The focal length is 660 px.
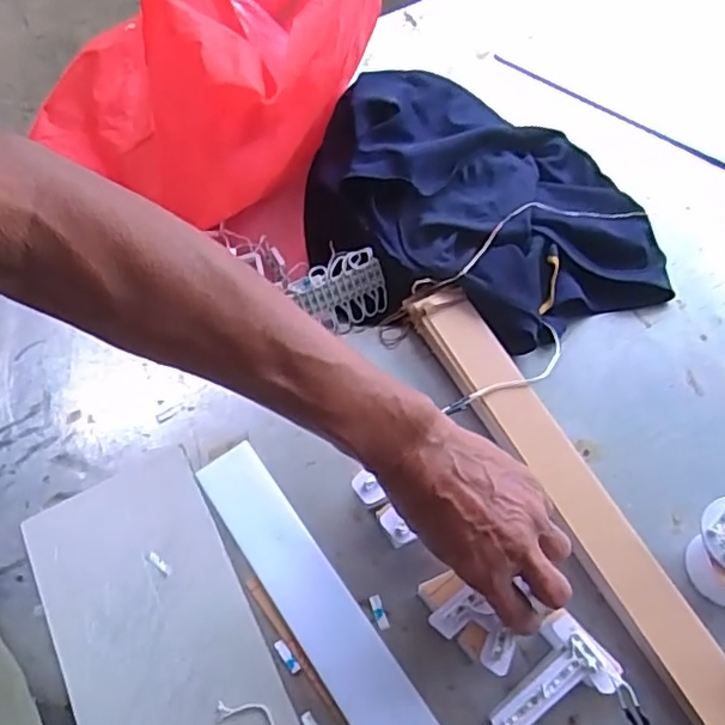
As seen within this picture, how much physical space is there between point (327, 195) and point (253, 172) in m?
0.068

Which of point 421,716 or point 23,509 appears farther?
point 23,509

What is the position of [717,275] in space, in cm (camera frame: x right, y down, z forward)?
(32.4, -7.9, 60.7)

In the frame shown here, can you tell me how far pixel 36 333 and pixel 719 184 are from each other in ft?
2.202

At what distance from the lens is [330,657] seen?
48.0 centimetres

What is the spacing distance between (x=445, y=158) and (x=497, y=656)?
0.423 metres

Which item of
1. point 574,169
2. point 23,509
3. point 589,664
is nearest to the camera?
point 589,664

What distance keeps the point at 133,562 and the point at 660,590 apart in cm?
38.9

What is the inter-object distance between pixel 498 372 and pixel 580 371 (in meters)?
0.077

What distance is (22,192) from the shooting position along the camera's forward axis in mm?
273

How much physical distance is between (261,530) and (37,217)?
310mm

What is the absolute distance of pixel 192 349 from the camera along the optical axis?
13.12 inches

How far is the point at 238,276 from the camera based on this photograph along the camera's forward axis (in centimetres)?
33.4

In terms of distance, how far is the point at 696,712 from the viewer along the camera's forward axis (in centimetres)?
43.3

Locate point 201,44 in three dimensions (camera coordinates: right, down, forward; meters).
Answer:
(-0.112, -0.222, 0.464)

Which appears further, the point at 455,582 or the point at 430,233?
the point at 430,233

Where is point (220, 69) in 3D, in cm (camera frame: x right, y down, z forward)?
(-9.7, -19.9, 45.2)

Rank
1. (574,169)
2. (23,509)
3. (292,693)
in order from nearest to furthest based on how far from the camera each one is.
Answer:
1. (292,693)
2. (23,509)
3. (574,169)

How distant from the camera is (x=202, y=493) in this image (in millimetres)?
535

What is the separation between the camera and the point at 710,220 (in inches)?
25.01

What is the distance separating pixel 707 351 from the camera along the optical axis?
0.576m

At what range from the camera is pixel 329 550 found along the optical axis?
518 millimetres

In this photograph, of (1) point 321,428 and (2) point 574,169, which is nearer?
(1) point 321,428
